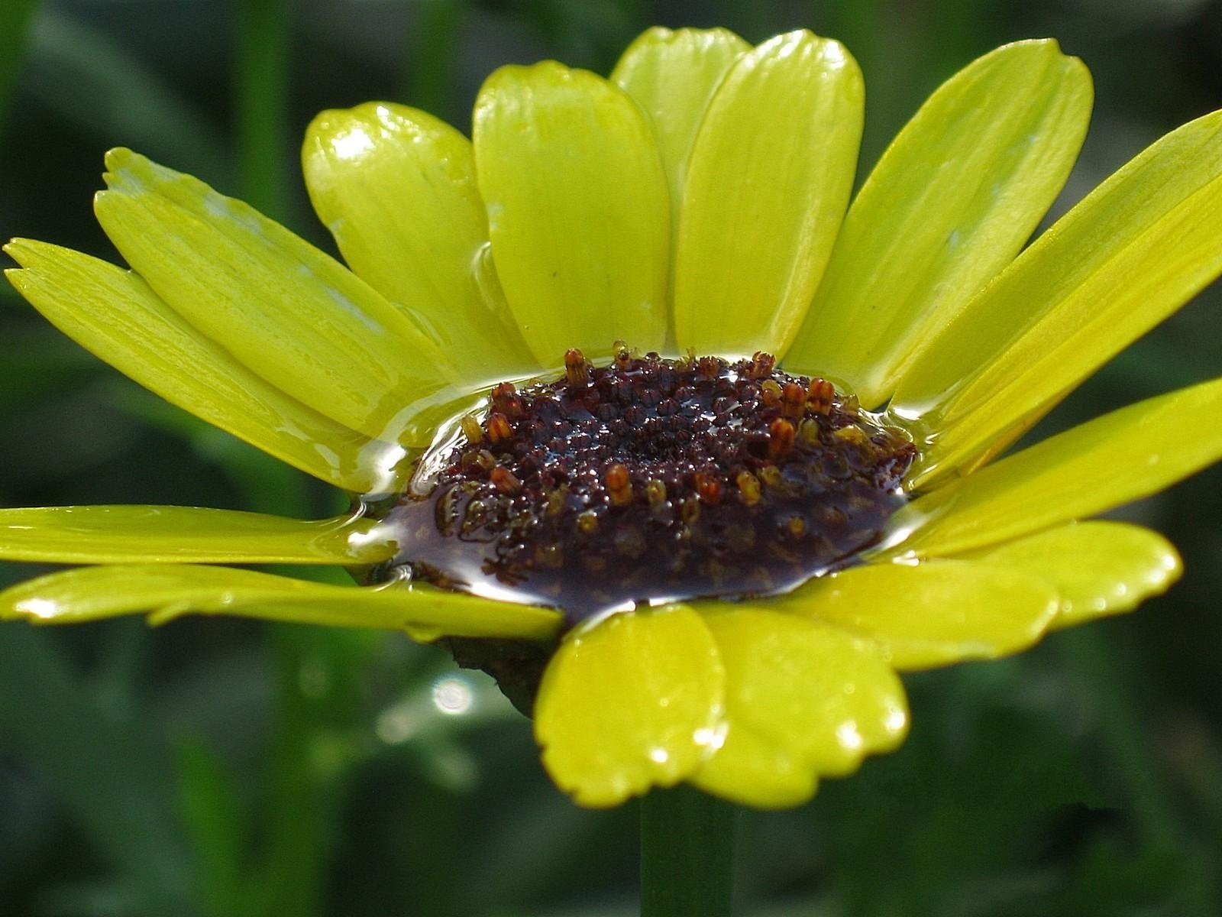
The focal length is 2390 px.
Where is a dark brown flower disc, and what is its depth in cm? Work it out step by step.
Location: (653, 484)
Endpoints: (389, 513), (910, 458)
Apparent size = √((910 - 389)² + (513 - 458)²) = 524 px
True size ≈ 1.8 cm
Depth = focal length · true size / apparent size = 2390 · 1.8 / 524 = 8.2 cm
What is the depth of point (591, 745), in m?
0.065
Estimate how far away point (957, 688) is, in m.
0.104
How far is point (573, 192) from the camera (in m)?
0.094
